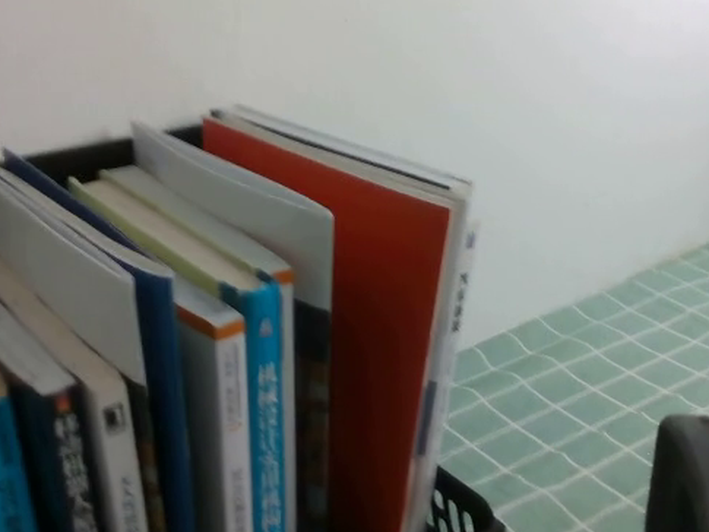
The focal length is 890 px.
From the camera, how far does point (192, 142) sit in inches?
22.77

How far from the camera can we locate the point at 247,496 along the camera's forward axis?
0.40m

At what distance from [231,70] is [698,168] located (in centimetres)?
67.2

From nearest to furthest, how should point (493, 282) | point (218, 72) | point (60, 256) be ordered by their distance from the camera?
1. point (60, 256)
2. point (218, 72)
3. point (493, 282)

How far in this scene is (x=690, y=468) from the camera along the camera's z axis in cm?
9.7

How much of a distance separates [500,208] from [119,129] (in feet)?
1.31

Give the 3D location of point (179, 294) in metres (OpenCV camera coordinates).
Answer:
(-0.074, 0.012, 0.377)

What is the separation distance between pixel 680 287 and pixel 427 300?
0.70 m

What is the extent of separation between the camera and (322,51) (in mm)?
633

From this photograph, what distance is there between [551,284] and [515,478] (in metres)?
0.28

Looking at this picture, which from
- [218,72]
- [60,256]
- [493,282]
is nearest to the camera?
[60,256]

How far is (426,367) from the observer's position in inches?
17.70

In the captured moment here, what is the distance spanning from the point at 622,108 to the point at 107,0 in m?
0.56

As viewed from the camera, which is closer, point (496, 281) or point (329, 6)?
point (329, 6)

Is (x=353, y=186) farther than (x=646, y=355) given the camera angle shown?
No

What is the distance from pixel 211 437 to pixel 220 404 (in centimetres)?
2.0

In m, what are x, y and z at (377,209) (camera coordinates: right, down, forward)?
(0.012, -0.028, 0.436)

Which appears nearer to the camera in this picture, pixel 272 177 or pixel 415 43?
pixel 272 177

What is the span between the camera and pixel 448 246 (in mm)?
421

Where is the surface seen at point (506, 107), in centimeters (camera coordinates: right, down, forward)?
(13.5, -14.1, 78.5)

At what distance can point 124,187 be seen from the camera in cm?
48.3

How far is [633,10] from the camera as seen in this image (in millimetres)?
853

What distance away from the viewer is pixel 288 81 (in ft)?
2.05
